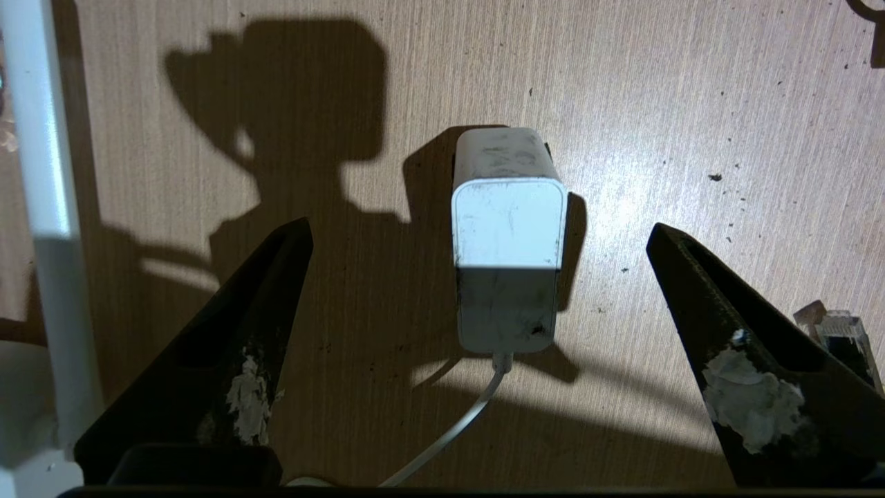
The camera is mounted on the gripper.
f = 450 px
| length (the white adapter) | 6cm. |
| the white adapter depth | 11cm. |
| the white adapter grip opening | 3cm. |
